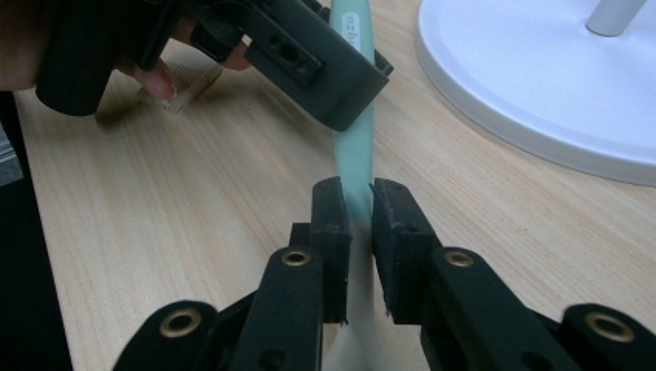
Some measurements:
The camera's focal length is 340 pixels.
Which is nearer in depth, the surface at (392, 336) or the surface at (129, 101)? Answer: The surface at (392, 336)
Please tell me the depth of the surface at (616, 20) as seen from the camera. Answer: 18.0 centimeters
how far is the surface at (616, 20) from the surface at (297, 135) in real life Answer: 18.2 centimeters
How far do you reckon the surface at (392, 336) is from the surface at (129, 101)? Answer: 18.7 centimeters
